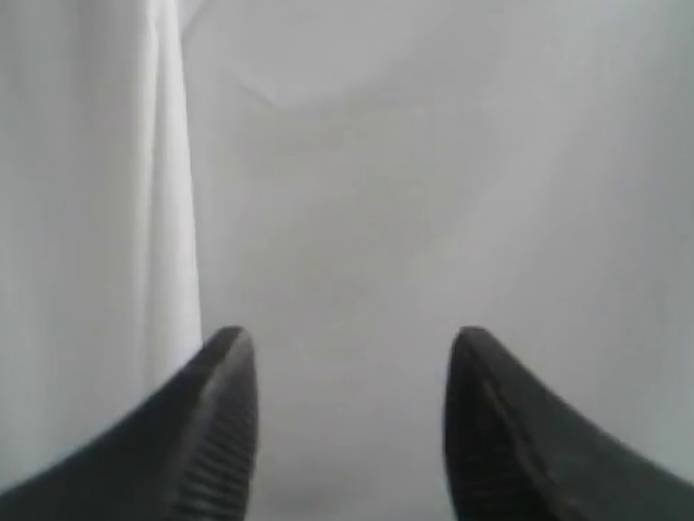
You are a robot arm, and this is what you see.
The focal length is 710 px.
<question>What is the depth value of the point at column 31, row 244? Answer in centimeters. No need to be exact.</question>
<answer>90 centimeters</answer>
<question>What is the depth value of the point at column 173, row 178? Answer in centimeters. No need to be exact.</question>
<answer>83 centimeters</answer>
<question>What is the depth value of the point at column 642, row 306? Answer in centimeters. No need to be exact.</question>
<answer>70 centimeters</answer>
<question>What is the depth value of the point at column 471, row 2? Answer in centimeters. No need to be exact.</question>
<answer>72 centimeters</answer>
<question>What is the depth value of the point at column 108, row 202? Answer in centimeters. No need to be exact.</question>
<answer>85 centimeters</answer>
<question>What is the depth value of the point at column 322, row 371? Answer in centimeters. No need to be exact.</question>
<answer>83 centimeters</answer>
